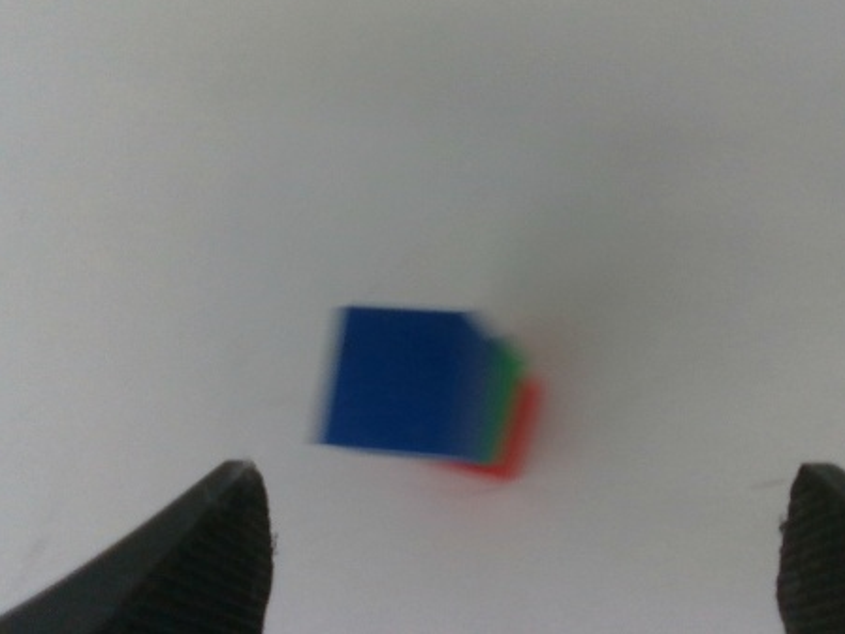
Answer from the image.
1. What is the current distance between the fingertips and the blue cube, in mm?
about 187 mm
